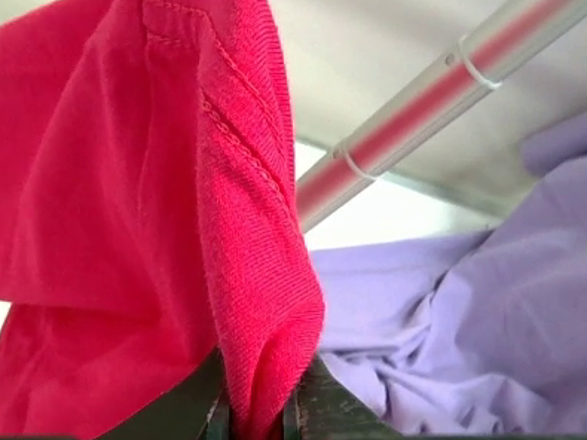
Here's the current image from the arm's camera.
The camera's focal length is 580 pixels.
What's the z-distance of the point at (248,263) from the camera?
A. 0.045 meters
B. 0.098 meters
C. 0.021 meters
B. 0.098 meters
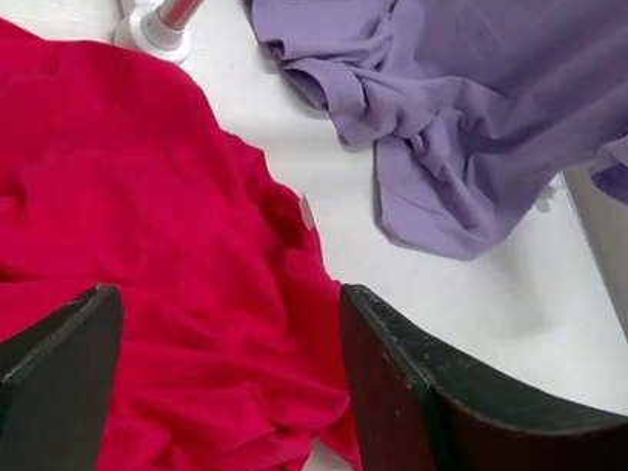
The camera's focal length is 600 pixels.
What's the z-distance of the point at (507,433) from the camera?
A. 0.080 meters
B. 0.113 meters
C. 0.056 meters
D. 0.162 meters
C. 0.056 meters
